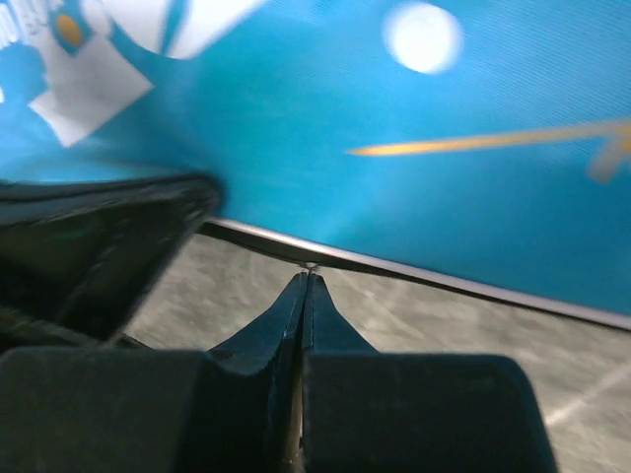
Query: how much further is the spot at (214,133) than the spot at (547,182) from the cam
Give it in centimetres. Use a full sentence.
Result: Along the optical axis, the spot at (214,133) lies beyond the spot at (547,182) by 5.1 centimeters.
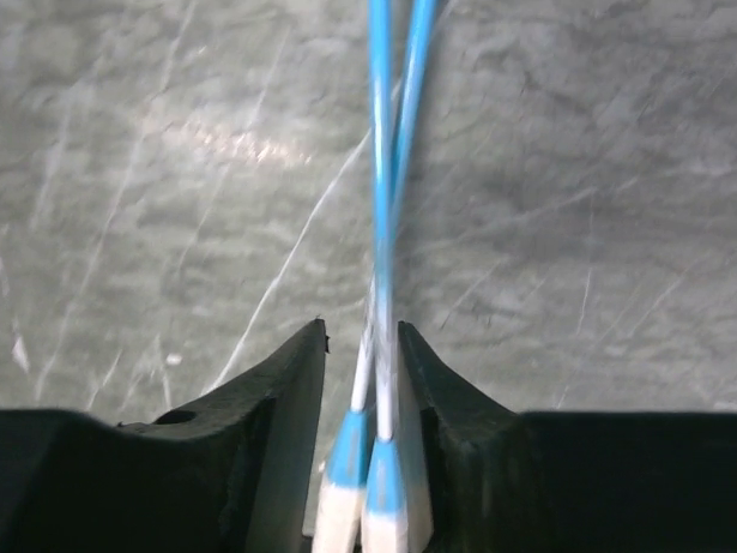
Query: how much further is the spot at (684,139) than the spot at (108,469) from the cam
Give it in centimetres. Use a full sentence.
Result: Along the optical axis, the spot at (684,139) lies beyond the spot at (108,469) by 12.8 centimeters.
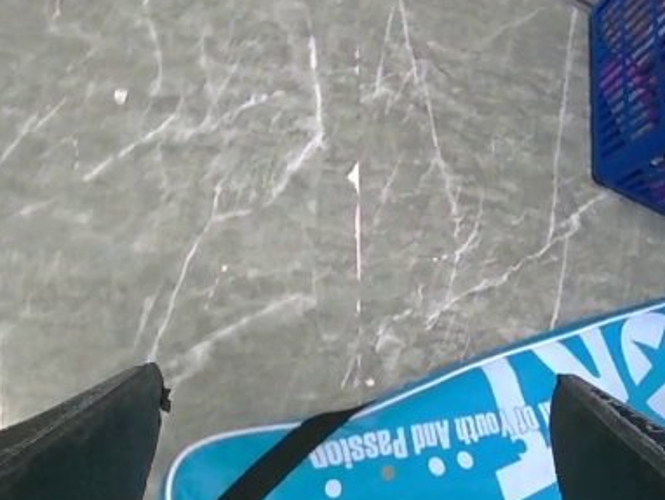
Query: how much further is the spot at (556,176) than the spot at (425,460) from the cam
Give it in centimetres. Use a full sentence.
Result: Along the optical axis, the spot at (556,176) lies beyond the spot at (425,460) by 21.4 centimeters.
